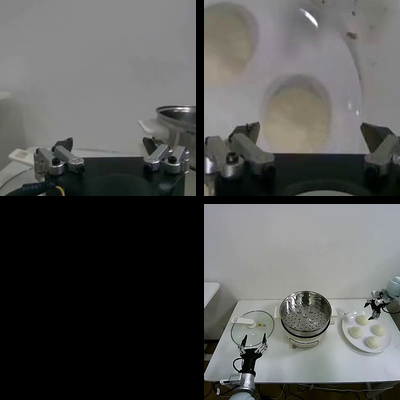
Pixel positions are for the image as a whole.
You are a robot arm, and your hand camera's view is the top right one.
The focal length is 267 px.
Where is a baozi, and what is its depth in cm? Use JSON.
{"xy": [296, 114], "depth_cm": 32.8}
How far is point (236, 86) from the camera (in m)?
0.313
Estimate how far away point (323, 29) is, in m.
0.327
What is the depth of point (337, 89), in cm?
33.6
